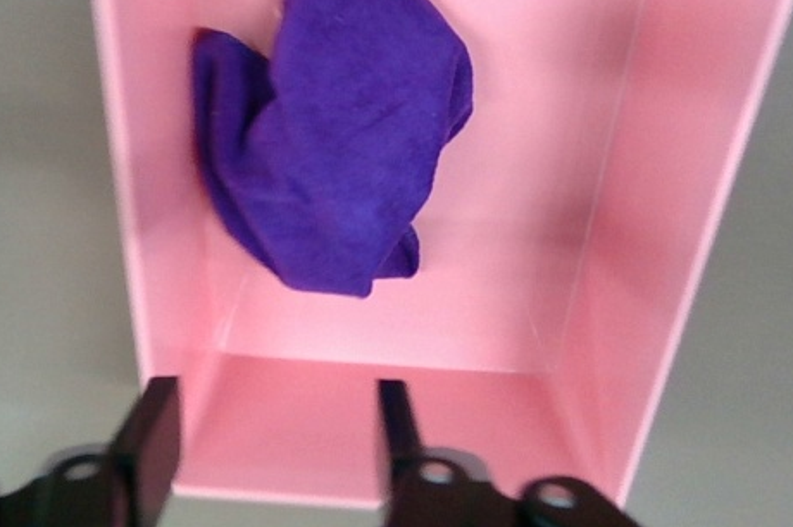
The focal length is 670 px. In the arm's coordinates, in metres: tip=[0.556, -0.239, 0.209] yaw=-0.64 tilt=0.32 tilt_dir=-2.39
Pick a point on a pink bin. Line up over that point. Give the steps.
Pink bin: pixel (735, 104)
Where the gripper would land: (318, 166)
Error right in the image ≈ 0.162 m
Error up in the image ≈ 0.039 m
Image right, in the arm's axes = (cos(yaw), sin(yaw)) = (cos(-0.64), sin(-0.64)) = (0.802, -0.597)
Image up, in the arm's axes = (-sin(yaw), cos(yaw)) = (0.597, 0.802)
Move = error right · image right + error up · image up = 0.162 · (0.802, -0.597) + 0.039 · (0.597, 0.802) = (0.153, -0.065) m
New position = tip + move = (0.556, -0.239) + (0.153, -0.065) = (0.709, -0.304) m
Distance to move = √(0.153² + (-0.065)²) = 0.166 m
Lined up to begin with (within 0.02 m)? 0.166 ≥ 0.02, so no
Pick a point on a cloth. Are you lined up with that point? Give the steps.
Cloth: pixel (340, 136)
Where the gripper would land: (318, 166)
Error right in the image ≈ 0.010 m
Error up in the image ≈ 0.012 m
Image right, in the arm's axes = (cos(yaw), sin(yaw)) = (cos(-0.64), sin(-0.64)) = (0.802, -0.597)
Image up, in the arm's axes = (-sin(yaw), cos(yaw)) = (0.597, 0.802)
Move = error right · image right + error up · image up = 0.010 · (0.802, -0.597) + 0.012 · (0.597, 0.802) = (0.015, 0.004) m
New position = tip + move = (0.556, -0.239) + (0.015, 0.004) = (0.571, -0.235) m
Distance to move = √(0.015² + 0.004²) = 0.016 m
Lined up (within 0.02 m)? 0.016 < 0.02, so yes
